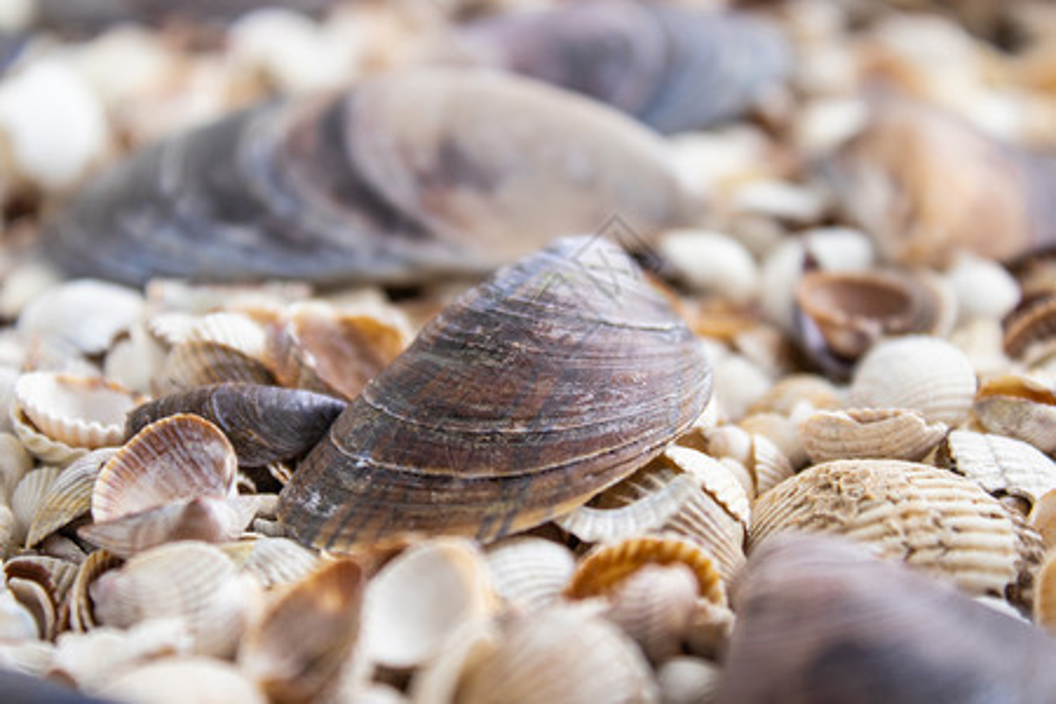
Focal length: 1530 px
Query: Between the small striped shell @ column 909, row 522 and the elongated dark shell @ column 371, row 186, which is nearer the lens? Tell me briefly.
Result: The small striped shell is the nearer one.
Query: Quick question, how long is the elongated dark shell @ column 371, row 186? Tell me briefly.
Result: That's around 81mm.
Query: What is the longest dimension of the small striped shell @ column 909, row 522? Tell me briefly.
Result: It's 23mm long.
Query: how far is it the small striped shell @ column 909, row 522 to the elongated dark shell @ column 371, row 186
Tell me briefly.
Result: 93mm or so.
